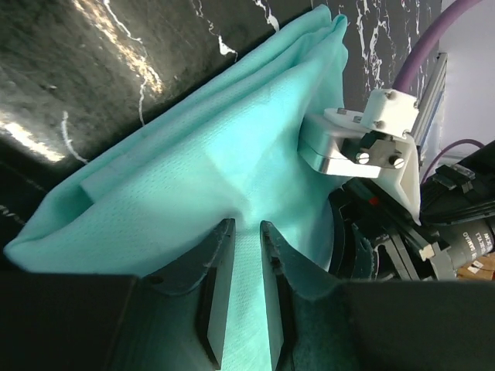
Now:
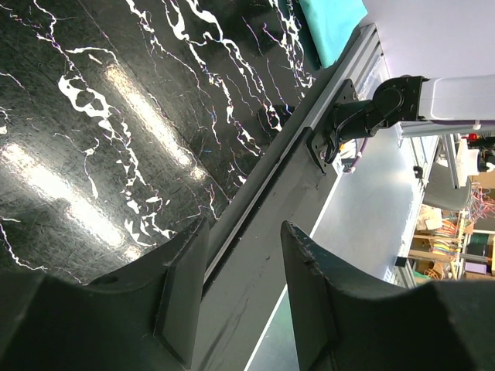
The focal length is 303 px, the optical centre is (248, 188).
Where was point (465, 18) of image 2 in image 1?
out of view
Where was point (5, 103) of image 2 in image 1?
out of view
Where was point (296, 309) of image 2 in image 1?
on the gripper
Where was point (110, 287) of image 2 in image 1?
on the gripper
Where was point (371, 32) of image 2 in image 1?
[443, 68]
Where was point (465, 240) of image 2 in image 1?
hidden
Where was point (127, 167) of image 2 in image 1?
out of view
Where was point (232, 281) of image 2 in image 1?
out of view
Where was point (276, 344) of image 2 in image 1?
out of view
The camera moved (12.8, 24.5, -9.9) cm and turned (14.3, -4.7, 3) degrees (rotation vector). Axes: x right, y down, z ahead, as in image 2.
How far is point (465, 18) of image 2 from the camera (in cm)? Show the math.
Same point in image 1: out of view, so can't triangulate
Depth by eye ≈ 58.7 cm
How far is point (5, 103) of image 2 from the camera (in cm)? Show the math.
Same point in image 1: out of view, so can't triangulate
Depth by eye ≈ 20.9 cm
